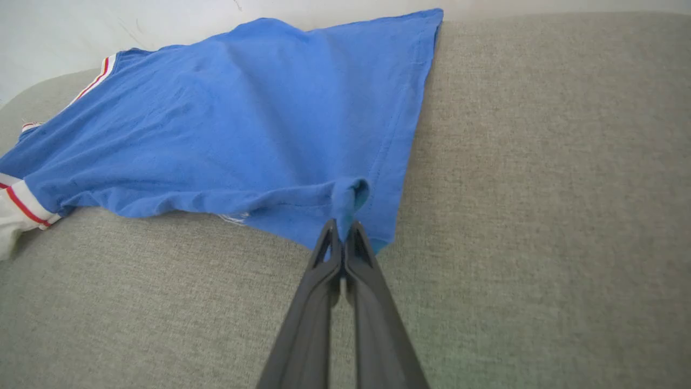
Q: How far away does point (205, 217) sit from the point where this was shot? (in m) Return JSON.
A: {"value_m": 0.183}
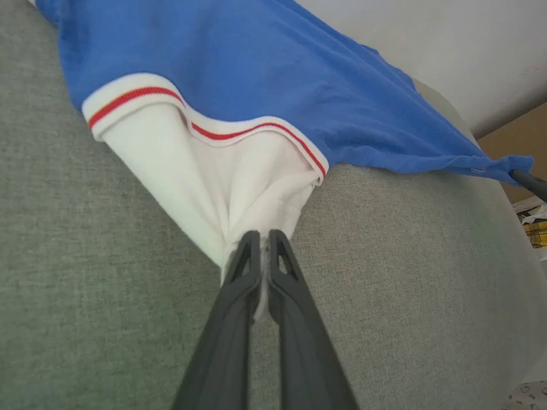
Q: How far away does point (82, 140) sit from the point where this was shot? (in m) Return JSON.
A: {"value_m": 0.129}
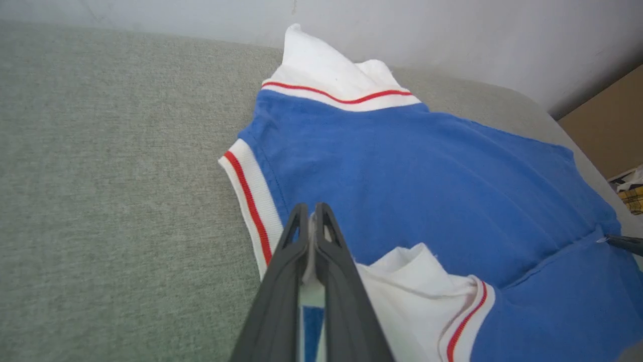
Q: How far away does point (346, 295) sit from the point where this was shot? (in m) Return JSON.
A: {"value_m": 0.063}
